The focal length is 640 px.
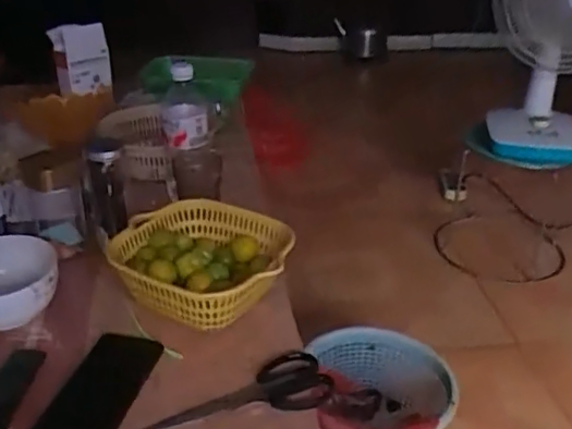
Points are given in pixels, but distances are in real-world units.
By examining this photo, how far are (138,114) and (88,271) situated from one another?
17.30 inches

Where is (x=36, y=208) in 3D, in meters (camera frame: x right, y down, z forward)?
(-0.407, -0.010, 1.019)

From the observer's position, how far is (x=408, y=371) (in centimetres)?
107.2

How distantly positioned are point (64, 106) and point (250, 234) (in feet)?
2.09

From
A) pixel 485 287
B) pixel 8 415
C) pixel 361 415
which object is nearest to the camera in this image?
pixel 8 415

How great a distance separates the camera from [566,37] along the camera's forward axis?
1.40m

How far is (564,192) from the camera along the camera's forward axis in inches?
73.13

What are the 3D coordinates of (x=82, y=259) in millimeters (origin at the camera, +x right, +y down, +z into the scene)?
(-281, 62, 863)

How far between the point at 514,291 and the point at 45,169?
1.19 metres

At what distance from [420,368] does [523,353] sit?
367 mm

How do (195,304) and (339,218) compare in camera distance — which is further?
(339,218)

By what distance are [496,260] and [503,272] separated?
0.04 metres

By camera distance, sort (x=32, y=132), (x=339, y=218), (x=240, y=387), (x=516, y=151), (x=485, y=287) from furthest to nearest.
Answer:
(x=339, y=218) > (x=485, y=287) > (x=516, y=151) > (x=32, y=132) > (x=240, y=387)

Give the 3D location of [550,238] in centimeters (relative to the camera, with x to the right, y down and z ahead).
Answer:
(67.7, 6.3, 166.4)

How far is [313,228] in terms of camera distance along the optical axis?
1702 millimetres

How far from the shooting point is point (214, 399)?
2.137 ft

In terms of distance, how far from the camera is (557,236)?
1.67 metres

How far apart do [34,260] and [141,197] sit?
365mm

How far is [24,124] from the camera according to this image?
48.97 inches

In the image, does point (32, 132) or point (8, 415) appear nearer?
point (8, 415)

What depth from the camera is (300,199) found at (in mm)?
1771

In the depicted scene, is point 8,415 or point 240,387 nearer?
point 8,415

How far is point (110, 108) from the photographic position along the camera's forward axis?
1.20 meters
